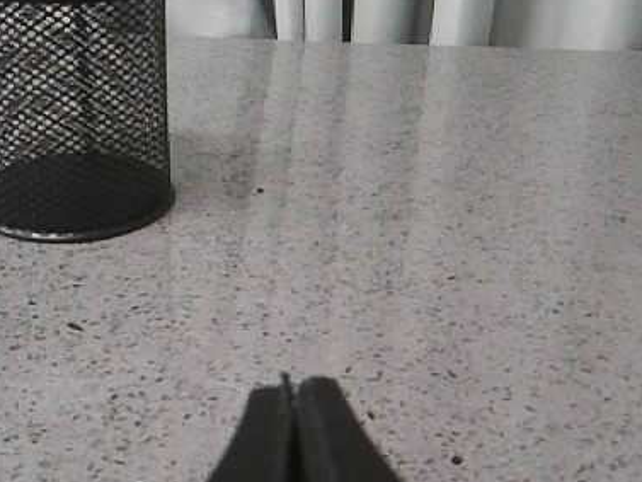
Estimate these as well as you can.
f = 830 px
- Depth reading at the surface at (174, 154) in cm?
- 39.5 cm
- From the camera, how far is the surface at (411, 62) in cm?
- 54.8 cm
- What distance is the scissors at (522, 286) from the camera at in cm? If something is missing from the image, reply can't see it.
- can't see it
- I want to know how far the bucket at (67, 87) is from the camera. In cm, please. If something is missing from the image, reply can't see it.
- 28.7 cm
